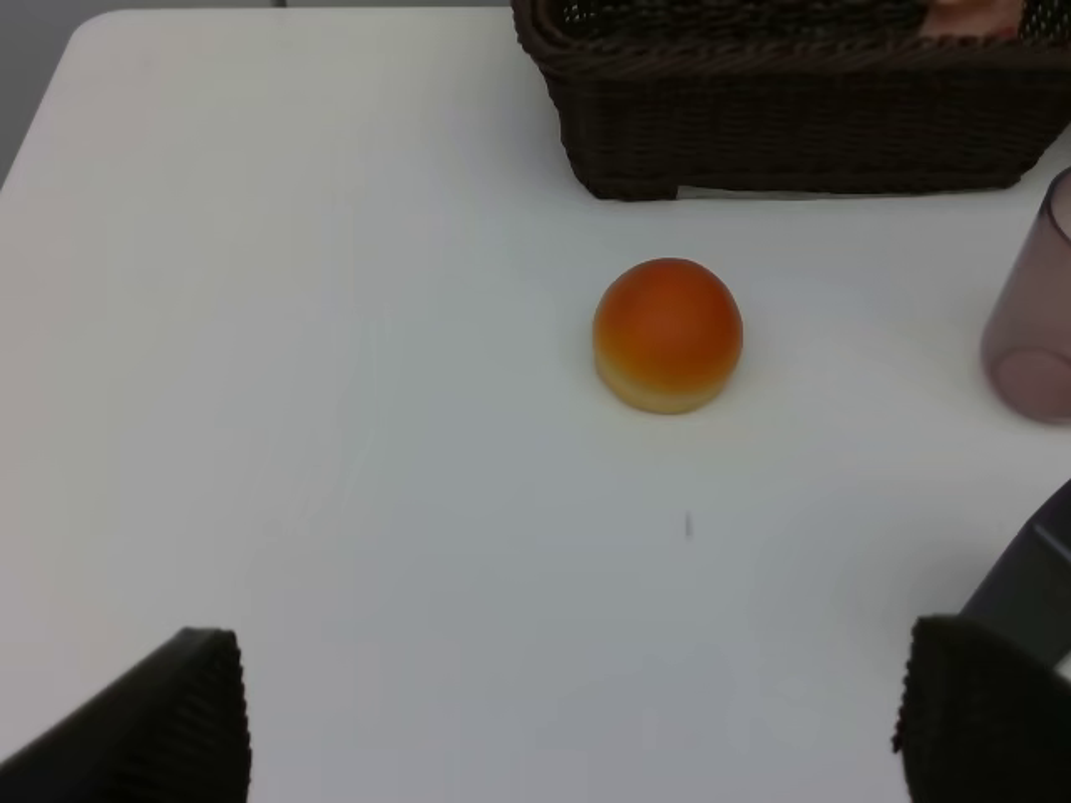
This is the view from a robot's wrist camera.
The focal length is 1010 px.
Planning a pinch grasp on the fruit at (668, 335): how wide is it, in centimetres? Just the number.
6.4
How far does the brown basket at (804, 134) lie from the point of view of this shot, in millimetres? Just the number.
483
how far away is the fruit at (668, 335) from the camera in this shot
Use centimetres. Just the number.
42.4
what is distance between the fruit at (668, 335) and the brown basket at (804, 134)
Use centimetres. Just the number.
13.5
